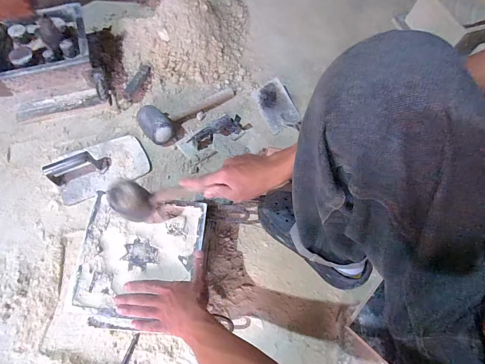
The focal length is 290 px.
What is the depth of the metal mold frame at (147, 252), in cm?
58.5
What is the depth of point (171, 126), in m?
0.732
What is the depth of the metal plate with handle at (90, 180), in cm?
70.7
